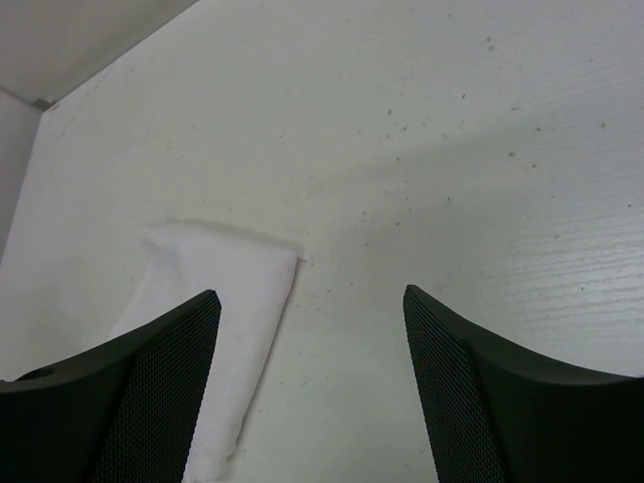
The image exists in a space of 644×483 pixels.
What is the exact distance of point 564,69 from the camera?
226mm

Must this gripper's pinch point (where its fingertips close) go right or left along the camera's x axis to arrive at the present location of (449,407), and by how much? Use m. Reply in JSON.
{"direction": "right", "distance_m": 0.036}

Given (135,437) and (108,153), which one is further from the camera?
(108,153)

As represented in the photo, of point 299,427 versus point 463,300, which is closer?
point 463,300

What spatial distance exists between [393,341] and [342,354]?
0.120 feet

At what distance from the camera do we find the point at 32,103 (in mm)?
764

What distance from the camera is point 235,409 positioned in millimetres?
286

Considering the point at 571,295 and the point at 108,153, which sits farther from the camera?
the point at 108,153

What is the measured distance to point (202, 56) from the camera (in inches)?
18.03

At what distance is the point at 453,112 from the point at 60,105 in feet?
2.338

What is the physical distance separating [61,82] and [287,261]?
679mm

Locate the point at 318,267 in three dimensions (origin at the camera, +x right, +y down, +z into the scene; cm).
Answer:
(-0.4, 1.6, 28.4)

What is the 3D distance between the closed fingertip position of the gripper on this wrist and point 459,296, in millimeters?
112

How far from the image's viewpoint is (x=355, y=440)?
0.770ft

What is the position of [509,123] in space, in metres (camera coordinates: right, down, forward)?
(0.111, -0.073, 0.235)

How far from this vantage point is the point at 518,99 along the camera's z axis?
0.236 m

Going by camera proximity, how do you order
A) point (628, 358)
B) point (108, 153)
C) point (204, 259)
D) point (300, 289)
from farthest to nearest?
1. point (108, 153)
2. point (204, 259)
3. point (300, 289)
4. point (628, 358)

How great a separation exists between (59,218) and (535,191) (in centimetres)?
59.9

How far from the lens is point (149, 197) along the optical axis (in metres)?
0.436

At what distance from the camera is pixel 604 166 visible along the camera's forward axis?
7.94 inches

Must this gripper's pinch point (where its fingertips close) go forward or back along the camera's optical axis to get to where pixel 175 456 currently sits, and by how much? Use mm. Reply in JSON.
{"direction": "back", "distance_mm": 43}

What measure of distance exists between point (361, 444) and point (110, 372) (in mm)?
192

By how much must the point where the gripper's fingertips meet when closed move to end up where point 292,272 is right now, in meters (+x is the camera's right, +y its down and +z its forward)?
(-0.018, 0.001, 0.141)

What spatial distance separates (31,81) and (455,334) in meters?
0.884

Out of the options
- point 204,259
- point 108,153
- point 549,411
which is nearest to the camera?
point 549,411

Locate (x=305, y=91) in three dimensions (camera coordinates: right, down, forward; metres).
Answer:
(-0.016, -0.134, 0.343)

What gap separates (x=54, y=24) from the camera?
0.584 m
